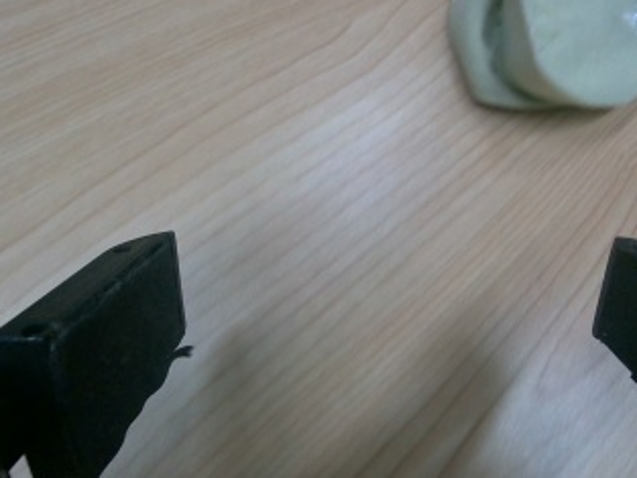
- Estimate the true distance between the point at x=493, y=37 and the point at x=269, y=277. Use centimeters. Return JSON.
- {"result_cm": 11}
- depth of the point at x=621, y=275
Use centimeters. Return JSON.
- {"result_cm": 8}
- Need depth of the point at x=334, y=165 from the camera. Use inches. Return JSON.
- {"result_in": 5}
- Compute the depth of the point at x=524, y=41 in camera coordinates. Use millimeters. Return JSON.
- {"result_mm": 133}
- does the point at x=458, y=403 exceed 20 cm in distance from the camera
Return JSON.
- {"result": false}
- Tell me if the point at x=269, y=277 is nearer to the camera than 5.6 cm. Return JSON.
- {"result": false}
